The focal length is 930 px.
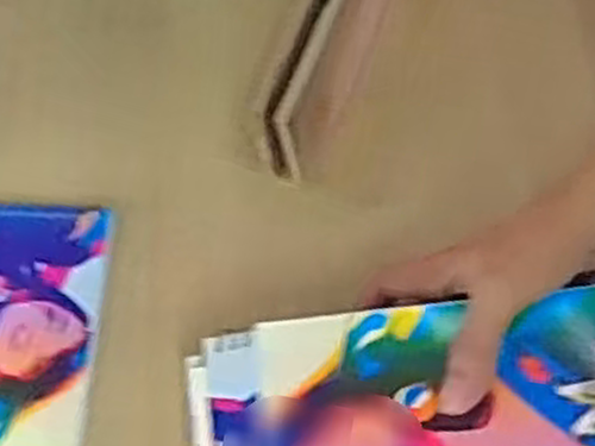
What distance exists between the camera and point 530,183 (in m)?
0.59

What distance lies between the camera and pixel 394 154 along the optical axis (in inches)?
23.15

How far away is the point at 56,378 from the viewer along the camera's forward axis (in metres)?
0.55

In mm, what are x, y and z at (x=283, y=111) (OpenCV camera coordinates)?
(-7, -59, 475)

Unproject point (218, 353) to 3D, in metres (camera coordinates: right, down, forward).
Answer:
(-0.038, 0.061, 0.448)

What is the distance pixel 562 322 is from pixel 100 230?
0.28 metres

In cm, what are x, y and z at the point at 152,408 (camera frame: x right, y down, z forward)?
(-8.4, 10.6, 55.0)

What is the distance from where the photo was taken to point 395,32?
611mm

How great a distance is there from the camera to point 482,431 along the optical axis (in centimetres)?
41.3

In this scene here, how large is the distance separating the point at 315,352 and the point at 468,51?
0.27 m

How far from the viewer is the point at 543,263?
0.41m

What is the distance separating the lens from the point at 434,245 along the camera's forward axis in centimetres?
58.1

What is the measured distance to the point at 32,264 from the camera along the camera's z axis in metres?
0.57

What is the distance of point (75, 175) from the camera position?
0.58 meters

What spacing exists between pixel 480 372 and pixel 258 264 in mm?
194

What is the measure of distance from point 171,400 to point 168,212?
0.11 meters
